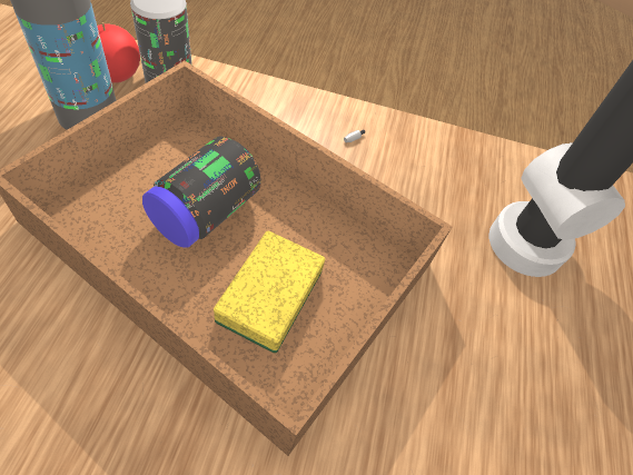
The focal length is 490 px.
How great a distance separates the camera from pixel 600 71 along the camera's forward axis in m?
2.156

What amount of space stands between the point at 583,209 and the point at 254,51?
5.603 ft

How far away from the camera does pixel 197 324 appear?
1.595 feet

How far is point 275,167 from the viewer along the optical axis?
617mm

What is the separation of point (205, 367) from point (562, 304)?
39.8cm

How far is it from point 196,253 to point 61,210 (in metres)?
0.161

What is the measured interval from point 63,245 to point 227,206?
160mm

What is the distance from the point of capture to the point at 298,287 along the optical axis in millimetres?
491

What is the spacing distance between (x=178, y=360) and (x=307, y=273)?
15.1cm

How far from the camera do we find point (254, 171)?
0.532 meters

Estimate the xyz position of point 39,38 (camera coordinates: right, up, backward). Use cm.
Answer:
(-28.9, 20.8, -50.5)

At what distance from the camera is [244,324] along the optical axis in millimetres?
462

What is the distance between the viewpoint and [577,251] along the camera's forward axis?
605 mm

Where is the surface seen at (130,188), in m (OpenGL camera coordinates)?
(-0.218, 0.057, -0.571)

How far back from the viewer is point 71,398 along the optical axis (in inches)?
17.10

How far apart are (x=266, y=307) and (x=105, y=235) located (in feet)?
0.667

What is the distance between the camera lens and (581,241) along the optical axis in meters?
0.615

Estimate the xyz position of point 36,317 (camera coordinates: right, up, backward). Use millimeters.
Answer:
(-273, -78, -472)
